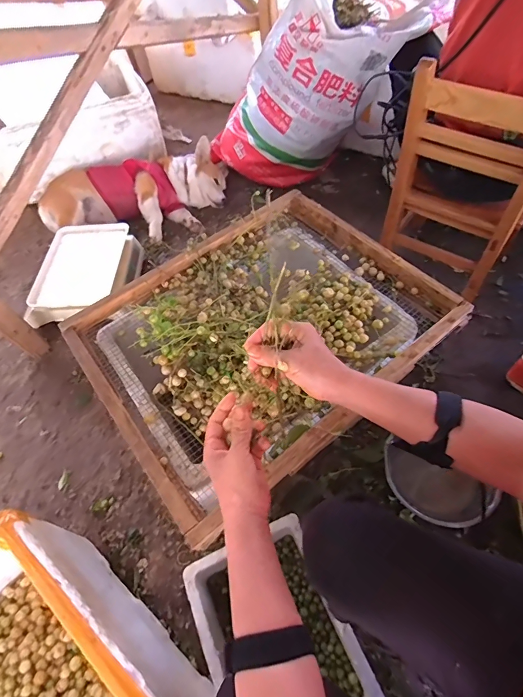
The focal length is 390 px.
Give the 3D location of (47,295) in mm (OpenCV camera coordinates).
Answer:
(-582, -143, 1045)

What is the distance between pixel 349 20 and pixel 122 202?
2.764ft

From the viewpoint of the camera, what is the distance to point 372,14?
1092 millimetres

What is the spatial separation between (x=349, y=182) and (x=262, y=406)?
1046 mm

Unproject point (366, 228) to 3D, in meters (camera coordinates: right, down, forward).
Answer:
(0.356, -0.406, 1.304)

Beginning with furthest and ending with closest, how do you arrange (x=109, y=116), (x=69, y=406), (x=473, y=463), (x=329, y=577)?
(x=109, y=116), (x=69, y=406), (x=329, y=577), (x=473, y=463)

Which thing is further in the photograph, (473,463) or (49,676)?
(49,676)

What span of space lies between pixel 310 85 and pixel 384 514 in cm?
106.9

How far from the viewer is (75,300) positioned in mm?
1044

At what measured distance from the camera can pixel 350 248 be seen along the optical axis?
791 mm

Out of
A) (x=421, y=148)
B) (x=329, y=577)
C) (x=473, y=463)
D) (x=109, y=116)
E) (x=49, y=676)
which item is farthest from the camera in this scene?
(x=109, y=116)

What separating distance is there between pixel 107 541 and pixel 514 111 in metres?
1.098

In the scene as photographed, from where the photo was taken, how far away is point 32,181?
2.847 ft

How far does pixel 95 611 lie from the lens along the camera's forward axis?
507mm

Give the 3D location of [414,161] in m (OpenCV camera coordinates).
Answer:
(0.328, -0.402, 0.826)

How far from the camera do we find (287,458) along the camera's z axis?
530 millimetres

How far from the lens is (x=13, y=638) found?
576 mm

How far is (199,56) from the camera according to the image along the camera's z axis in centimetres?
157.4

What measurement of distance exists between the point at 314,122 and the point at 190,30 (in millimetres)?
410

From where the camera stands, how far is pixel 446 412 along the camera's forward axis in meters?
0.383

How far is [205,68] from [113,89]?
1.283 feet

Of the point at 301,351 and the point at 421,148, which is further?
the point at 421,148

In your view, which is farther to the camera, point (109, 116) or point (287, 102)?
point (109, 116)
